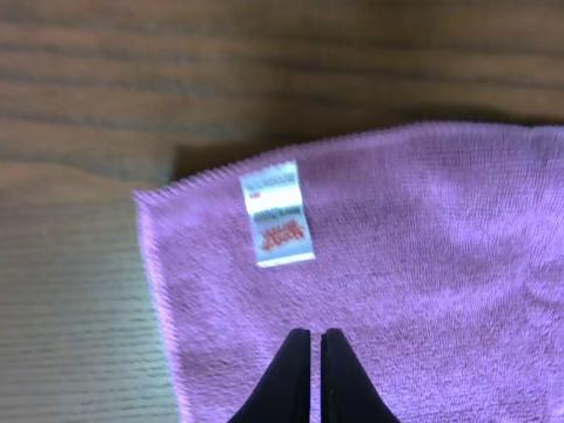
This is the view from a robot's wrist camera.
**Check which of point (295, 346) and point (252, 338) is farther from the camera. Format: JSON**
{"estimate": "point (252, 338)"}

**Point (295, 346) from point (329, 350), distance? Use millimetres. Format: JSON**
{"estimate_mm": 7}

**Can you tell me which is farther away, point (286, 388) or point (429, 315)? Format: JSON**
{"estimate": "point (429, 315)"}

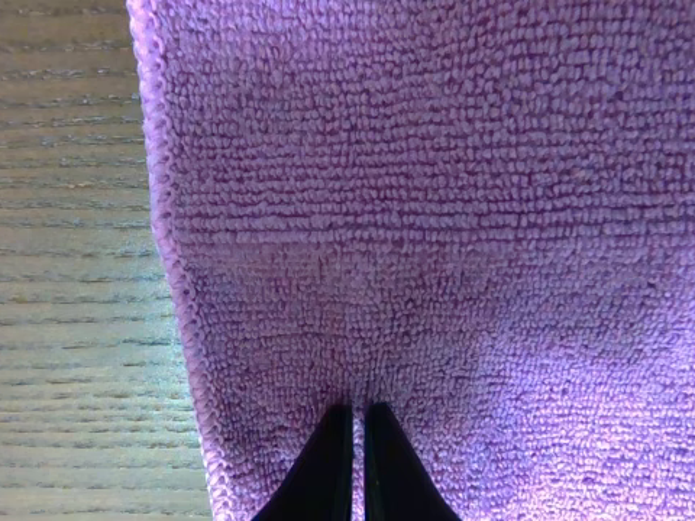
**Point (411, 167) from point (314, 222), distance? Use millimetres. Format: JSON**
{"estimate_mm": 18}

